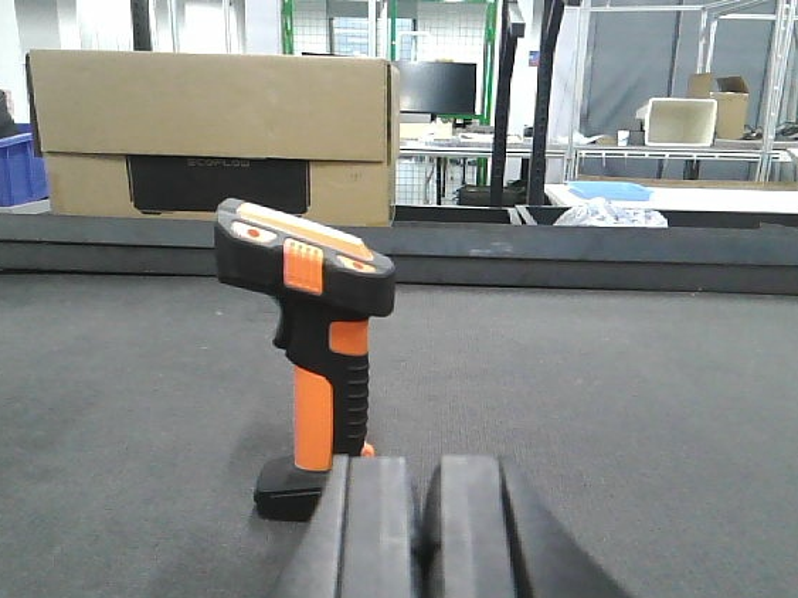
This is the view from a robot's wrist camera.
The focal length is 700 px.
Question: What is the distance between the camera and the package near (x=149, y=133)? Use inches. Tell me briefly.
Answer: The package near (x=149, y=133) lies at roughly 38.9 inches from the camera.

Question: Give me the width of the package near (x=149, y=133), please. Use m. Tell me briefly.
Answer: The real width of the package near (x=149, y=133) is roughly 0.223 meters.

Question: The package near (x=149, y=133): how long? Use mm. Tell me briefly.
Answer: The span of the package near (x=149, y=133) along its longest direction is 502 millimeters.

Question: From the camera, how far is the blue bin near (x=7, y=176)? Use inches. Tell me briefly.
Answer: The blue bin near (x=7, y=176) sits 70.8 inches from the camera.

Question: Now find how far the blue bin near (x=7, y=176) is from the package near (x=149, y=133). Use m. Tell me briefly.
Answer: The estimated distance from the blue bin near (x=7, y=176) to the package near (x=149, y=133) is 1.054 meters.

